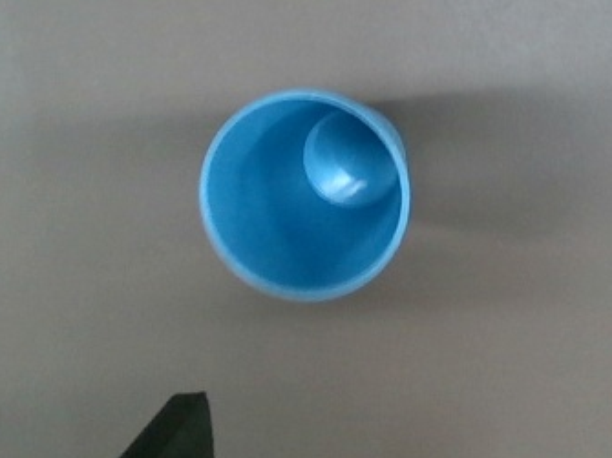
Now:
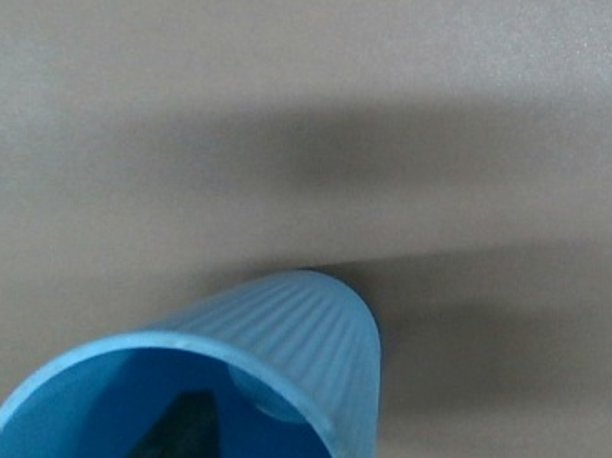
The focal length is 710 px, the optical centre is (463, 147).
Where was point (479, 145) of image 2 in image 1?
[473, 20]
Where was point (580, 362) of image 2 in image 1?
[539, 164]
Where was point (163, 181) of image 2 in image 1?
[265, 46]
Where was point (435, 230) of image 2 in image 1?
[445, 77]
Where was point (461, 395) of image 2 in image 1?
[461, 187]
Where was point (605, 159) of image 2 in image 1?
[555, 29]
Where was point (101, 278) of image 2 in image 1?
[223, 111]
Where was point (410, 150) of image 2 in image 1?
[428, 24]
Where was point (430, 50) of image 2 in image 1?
out of view
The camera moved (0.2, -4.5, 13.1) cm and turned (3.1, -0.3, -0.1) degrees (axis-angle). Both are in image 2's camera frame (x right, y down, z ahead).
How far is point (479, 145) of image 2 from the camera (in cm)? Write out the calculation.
In image 1: (473, 20)
Lens distortion: small
Without the rotation = (473, 20) rotated by (-3.1, 0.3, 0.1) degrees = (477, 59)
Parallax in y = 59 − 145 = -86 px
Pixels from centre = 59 − 147 = -88 px
Depth = (focal length × move down − pixels from centre × move ahead) ÷ parallax = (710 × (-4.5) − (-88) × 13.1) ÷ (-86) = (-3195 − (-1152.8)) ÷ (-86) = -2042.2 ÷ (-86) = 23.7 cm
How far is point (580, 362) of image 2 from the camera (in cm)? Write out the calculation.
In image 1: (539, 164)
Lens distortion: small
Without the rotation = (539, 164) rotated by (-3.1, 0.3, 0.1) degrees = (543, 203)
Parallax in y = 203 − 362 = -159 px
Pixels from centre = 203 − 147 = 56 px
Depth = (focal length × move down − pixels from centre × move ahead) ÷ parallax = (710 × (-4.5) − 56 × 13.1) ÷ (-159) = (-3195 − 733.6) ÷ (-159) = -3928.6 ÷ (-159) = 24.7 cm
